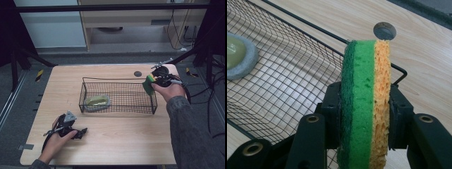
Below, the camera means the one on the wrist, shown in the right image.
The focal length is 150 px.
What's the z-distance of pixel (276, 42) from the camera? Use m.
It's 0.304 metres away.

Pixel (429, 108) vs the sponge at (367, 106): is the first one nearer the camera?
no

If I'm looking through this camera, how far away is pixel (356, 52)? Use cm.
About 8.2 centimetres from the camera.

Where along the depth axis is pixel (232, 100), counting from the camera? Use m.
Approximately 0.263 metres.

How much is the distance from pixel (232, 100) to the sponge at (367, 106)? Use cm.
approx 26.9 centimetres

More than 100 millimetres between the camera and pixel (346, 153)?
no

